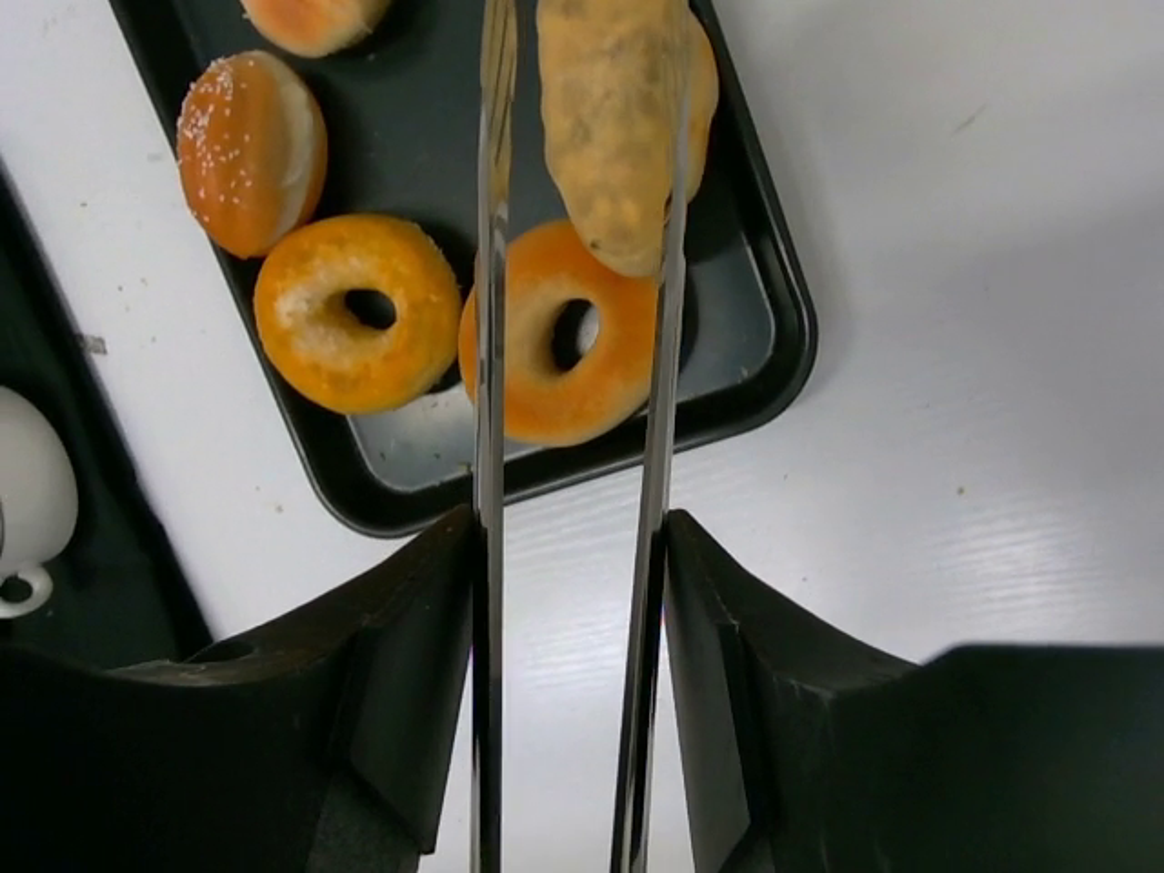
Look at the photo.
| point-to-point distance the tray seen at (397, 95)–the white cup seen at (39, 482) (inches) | 10.9 |
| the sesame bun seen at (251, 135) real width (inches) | 2.4 |
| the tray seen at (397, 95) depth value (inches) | 12.2 |
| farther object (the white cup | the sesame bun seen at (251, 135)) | white cup |
